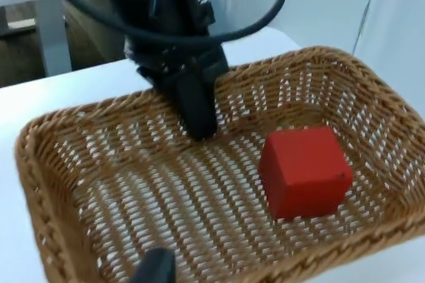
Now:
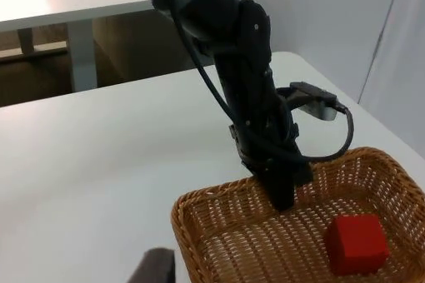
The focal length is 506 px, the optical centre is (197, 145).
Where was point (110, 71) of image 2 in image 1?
[89, 49]
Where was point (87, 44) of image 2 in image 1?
[57, 23]
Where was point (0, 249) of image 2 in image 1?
out of view
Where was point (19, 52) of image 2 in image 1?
out of view
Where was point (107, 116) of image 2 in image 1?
[73, 105]
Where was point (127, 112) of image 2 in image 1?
[95, 100]
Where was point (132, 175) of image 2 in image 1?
hidden
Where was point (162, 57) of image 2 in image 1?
hidden
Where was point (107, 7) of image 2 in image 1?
out of view
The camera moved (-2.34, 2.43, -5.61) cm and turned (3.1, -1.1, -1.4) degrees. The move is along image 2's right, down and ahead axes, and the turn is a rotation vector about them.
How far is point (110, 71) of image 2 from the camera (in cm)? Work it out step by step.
In image 1: (89, 49)
Lens distortion: small
Without the rotation = (89, 49) rotated by (-3.1, 1.1, 1.4) degrees = (102, 75)
Parallax in x = 102 - 110 = -8 px, too small to triangulate
Estimated depth: about 229.9 cm
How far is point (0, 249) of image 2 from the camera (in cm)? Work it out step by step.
In image 1: out of view, so can't triangulate
Estimated depth: about 62.9 cm
